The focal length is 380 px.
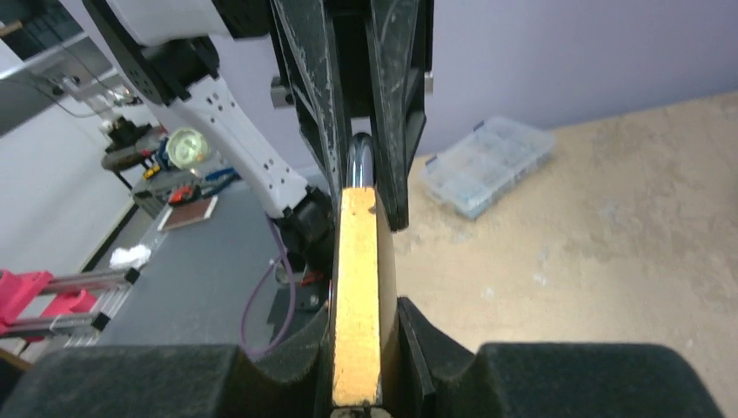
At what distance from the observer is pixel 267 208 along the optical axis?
0.528 meters

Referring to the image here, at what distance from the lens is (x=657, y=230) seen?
0.488 metres

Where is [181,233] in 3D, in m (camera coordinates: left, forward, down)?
(0.450, 0.871, 0.047)

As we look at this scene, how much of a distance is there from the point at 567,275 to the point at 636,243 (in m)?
0.098

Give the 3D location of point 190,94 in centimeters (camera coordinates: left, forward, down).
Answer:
(21.5, 43.4, -13.7)

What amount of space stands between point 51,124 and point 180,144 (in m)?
2.136

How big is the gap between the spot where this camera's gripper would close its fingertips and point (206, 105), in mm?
395

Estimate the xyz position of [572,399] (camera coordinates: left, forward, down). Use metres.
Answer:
(-0.016, 0.030, 0.015)

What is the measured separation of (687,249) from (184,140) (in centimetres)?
107.3

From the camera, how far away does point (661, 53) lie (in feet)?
2.010

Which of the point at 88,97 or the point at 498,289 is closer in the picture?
the point at 498,289

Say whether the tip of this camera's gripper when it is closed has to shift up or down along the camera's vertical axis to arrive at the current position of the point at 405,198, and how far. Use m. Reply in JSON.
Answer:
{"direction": "up", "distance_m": 0.041}

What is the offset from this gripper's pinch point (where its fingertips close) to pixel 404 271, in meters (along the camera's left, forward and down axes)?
(-0.047, 0.443, 0.054)

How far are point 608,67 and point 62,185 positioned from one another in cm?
299.0

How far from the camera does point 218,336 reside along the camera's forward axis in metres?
0.611

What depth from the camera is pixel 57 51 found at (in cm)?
103.0

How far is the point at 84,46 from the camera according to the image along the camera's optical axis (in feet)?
3.479

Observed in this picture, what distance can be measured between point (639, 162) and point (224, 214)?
2.674 ft

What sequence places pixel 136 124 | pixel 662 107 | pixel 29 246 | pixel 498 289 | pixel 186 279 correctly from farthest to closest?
pixel 29 246 > pixel 136 124 > pixel 186 279 > pixel 662 107 > pixel 498 289

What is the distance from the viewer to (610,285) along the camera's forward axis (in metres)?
0.459

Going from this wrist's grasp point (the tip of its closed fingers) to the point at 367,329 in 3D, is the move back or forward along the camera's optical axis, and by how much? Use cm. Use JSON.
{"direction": "back", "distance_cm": 7.6}

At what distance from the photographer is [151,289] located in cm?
76.3

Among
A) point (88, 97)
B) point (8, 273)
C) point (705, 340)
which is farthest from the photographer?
point (88, 97)

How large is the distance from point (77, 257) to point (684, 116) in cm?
307.4

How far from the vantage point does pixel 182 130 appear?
3.338ft

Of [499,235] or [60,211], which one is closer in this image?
[499,235]

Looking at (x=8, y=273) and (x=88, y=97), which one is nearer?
(x=8, y=273)
